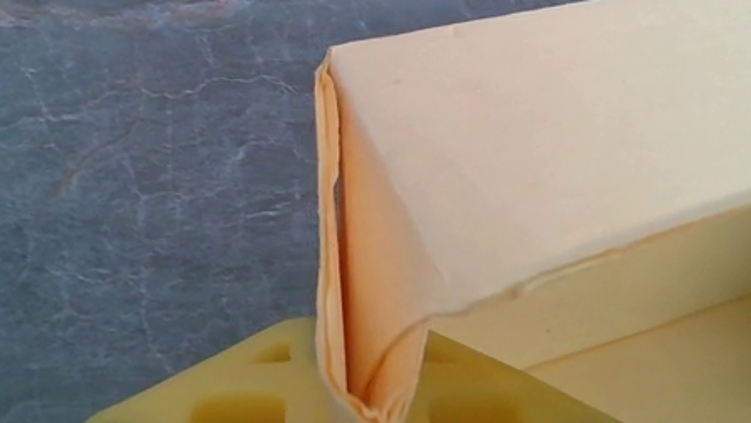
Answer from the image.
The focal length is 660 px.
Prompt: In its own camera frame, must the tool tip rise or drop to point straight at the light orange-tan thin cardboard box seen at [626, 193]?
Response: up

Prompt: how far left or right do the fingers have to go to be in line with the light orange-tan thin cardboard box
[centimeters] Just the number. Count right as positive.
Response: +2.9

